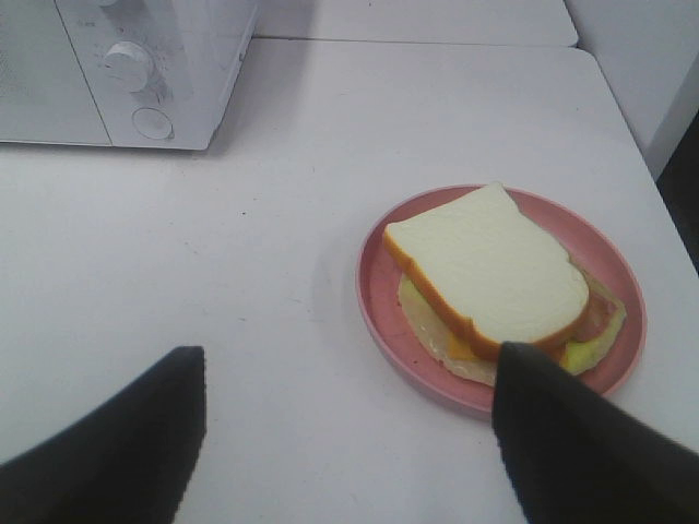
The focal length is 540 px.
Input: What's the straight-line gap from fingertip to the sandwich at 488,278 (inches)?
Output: 10.7
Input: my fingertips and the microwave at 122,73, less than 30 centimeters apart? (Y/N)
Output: N
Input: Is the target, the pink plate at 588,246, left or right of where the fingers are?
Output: right
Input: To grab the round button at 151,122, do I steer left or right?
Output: left
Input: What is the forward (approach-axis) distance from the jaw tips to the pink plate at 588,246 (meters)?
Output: 0.318
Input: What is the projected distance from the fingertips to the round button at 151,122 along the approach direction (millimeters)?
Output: 412
